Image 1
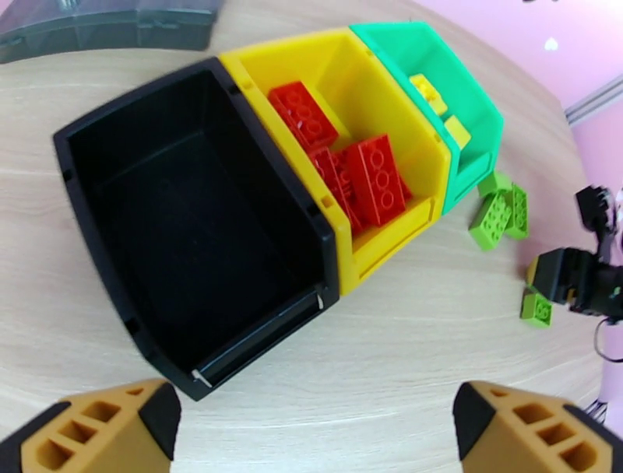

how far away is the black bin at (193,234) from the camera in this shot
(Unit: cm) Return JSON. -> {"estimate_cm": 22.8}
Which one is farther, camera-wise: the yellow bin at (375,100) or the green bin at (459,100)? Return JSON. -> {"estimate": "green bin"}
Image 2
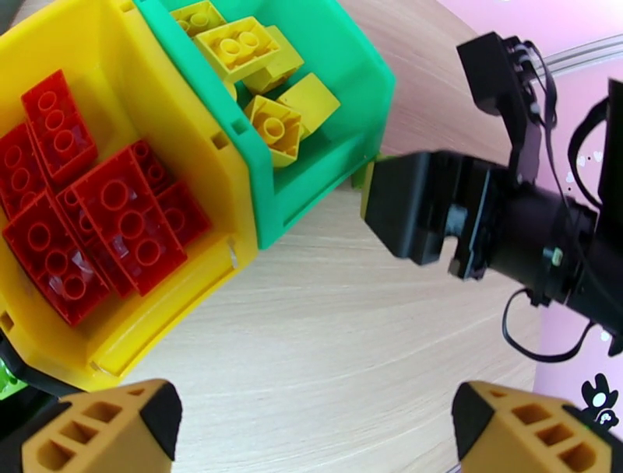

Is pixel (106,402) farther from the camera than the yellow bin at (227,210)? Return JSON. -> {"estimate": false}
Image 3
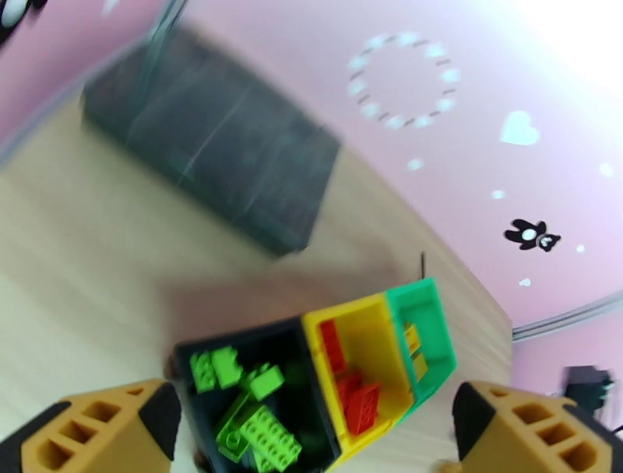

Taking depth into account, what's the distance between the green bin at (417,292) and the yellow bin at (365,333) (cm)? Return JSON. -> {"estimate_cm": 9.8}
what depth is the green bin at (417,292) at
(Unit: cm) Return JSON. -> {"estimate_cm": 42.9}
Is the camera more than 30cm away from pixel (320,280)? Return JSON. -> {"estimate": true}
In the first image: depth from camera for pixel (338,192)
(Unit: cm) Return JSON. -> {"estimate_cm": 23.9}
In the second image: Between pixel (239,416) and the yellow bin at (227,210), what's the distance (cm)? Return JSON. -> {"estimate_cm": 13.9}
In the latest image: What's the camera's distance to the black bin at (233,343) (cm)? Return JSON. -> {"estimate_cm": 24.1}
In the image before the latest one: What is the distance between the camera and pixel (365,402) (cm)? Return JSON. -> {"estimate_cm": 24.7}
